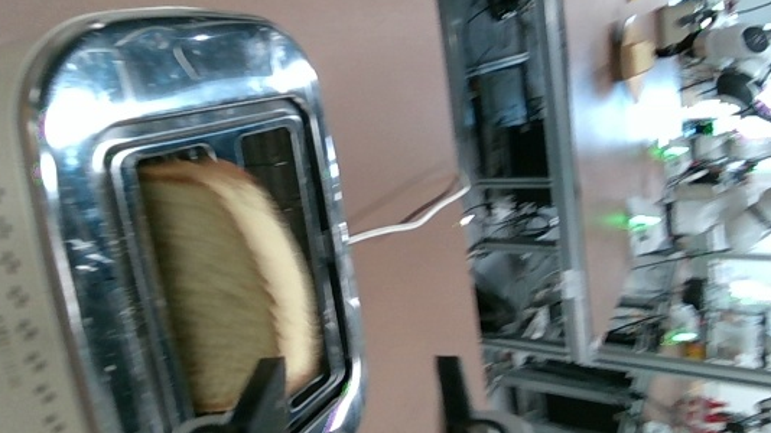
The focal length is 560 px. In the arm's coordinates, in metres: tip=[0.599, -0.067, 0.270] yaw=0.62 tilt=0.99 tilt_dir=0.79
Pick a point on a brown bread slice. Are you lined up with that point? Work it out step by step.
Brown bread slice: at (228, 282)
Going straight down, the gripper lands at: (170, 342)
Error right in the picture ≈ 0.013 m
Error up in the picture ≈ 0.023 m
Picture right, in the arm's axes = (cos(yaw), sin(yaw)) = (cos(0.62), sin(0.62)) = (0.814, 0.581)
Picture up, in the arm's axes = (-sin(yaw), cos(yaw)) = (-0.581, 0.814)
Move = error right · picture right + error up · picture up = 0.013 · (0.814, 0.581) + 0.023 · (-0.581, 0.814) = (-0.003, 0.026) m
New position = tip + move = (0.599, -0.067) + (-0.003, 0.026) = (0.596, -0.041) m
Distance to move = √((-0.003)² + 0.026²) = 0.026 m
Lined up (within 0.02 m)? 0.026 ≥ 0.02, so no
